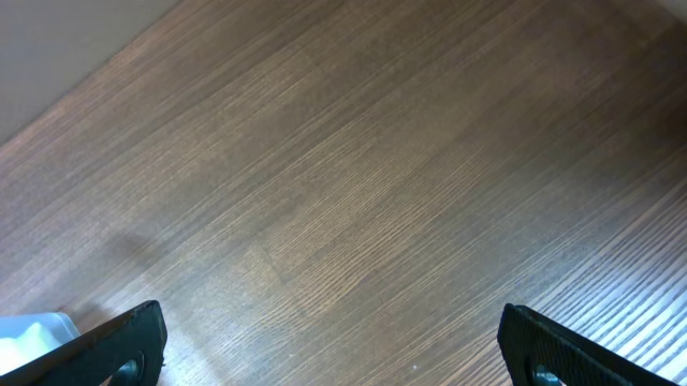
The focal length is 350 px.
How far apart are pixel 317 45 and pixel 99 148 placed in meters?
0.276

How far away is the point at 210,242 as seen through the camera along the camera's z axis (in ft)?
1.204

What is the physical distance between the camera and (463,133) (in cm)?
36.2

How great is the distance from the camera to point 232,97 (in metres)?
0.392

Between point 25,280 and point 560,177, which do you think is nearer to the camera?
point 560,177

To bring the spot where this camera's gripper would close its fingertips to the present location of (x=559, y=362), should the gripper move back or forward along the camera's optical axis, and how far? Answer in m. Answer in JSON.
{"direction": "back", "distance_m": 0.024}

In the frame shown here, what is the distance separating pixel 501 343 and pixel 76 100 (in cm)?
49.8

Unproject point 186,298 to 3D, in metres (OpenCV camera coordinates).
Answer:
(-0.160, 0.111, 0.360)

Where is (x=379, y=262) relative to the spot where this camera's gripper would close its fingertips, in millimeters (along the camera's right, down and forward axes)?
(39, 36, 254)

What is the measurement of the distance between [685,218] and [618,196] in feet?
0.198

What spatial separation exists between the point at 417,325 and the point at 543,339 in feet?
0.915

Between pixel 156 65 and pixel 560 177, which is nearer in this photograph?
pixel 560 177

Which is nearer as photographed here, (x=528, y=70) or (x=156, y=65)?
(x=528, y=70)

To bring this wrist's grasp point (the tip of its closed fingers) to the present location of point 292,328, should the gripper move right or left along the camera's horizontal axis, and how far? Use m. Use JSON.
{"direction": "left", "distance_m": 0.047}

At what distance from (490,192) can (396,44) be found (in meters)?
0.190

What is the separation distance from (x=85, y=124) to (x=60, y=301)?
7.85 inches

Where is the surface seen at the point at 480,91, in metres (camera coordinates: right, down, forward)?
(0.149, -0.106, 0.368)

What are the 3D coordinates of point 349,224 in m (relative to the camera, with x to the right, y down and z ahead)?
(0.009, 0.034, 0.357)

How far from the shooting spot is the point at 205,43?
15.98 inches

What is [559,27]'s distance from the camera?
37.2 centimetres

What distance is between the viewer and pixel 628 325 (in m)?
0.320

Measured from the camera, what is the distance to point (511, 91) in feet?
1.198

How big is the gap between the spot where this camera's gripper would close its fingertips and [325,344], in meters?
0.272

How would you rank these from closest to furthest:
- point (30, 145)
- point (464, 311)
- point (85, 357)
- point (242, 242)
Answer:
1. point (85, 357)
2. point (464, 311)
3. point (242, 242)
4. point (30, 145)

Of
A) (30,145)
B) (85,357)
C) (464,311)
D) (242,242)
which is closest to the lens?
(85,357)

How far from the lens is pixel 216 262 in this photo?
1.192ft

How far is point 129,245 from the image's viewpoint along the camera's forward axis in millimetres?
374
